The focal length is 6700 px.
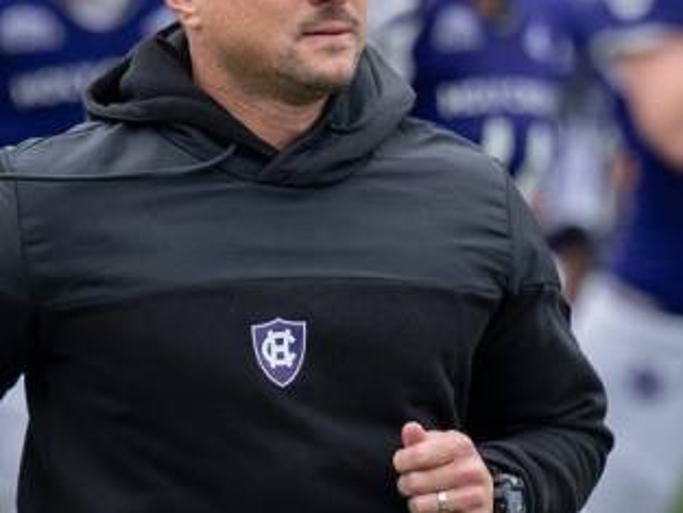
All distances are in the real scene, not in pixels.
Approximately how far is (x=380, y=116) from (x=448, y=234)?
6.5 inches

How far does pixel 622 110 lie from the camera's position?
1346cm

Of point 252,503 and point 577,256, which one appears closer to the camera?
point 252,503

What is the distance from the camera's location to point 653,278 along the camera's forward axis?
1318cm

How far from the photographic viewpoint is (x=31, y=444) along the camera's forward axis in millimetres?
7482

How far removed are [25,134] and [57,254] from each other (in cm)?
589

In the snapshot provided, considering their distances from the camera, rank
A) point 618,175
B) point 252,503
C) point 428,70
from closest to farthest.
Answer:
point 252,503
point 428,70
point 618,175

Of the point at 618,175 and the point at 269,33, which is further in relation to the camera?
the point at 618,175

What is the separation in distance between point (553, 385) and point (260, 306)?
56cm

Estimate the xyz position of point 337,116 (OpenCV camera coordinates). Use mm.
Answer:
(-5, -154, 7404)

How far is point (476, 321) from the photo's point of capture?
7412 mm

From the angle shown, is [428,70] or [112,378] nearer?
[112,378]

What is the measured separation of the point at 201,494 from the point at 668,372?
5855mm

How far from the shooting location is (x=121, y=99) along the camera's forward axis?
301 inches

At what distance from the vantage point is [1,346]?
7282mm

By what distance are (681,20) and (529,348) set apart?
5.20 metres

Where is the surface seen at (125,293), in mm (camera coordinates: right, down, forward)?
(-232, 40, 7204)

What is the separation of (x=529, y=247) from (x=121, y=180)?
53cm

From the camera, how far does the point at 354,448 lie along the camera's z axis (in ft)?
23.6

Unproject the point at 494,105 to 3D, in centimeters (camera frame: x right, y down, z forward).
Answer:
(27, -27, 1196)

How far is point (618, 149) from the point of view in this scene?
14472 millimetres

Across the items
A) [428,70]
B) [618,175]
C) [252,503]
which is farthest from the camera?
[618,175]

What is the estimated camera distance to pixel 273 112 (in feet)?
24.4
